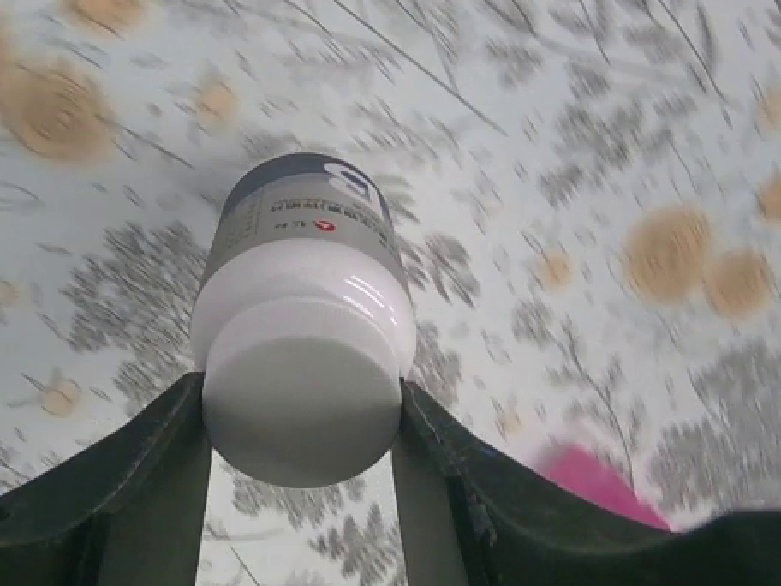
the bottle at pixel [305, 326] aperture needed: 4.8 cm.
